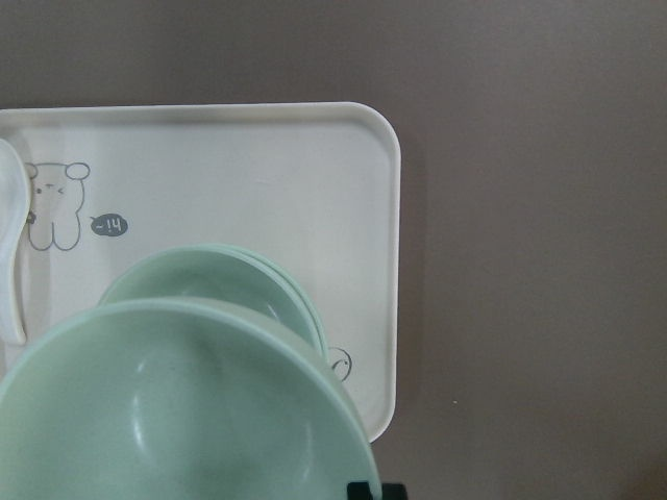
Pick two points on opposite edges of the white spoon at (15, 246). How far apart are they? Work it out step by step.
Actual size ≈ 13.6 cm
Edge pixels: (15, 151), (15, 344)
Apparent size = 344 - 151 = 193 px
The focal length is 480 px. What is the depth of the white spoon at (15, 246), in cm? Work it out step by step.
Depth = focal length * actual size / apparent size = 480 * 13.6 / 193 = 33.8 cm
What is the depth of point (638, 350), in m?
0.292
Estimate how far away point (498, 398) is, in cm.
30.7
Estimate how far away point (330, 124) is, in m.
0.310
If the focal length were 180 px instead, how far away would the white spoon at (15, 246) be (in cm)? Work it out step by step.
Depth = focal length * actual size / apparent size = 180 * 13.6 / 193 = 12.7 cm
